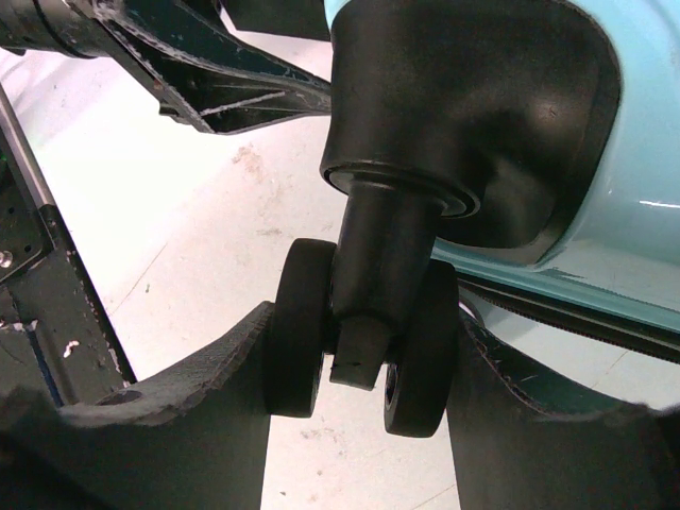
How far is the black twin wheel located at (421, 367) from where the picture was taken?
11.4 cm
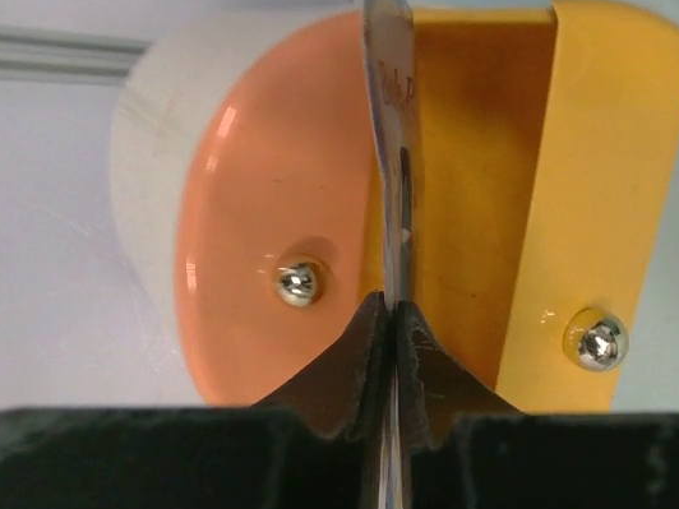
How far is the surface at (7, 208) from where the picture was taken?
39.5 cm
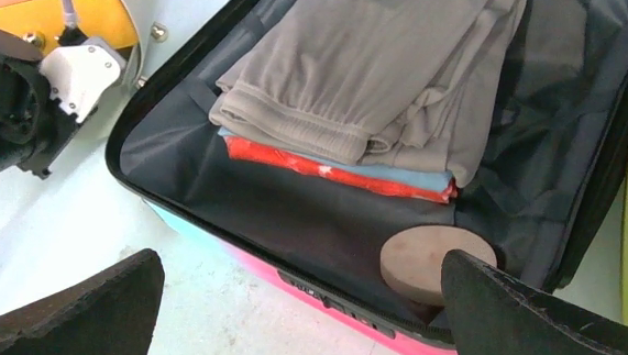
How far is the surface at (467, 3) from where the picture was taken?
47.3 cm
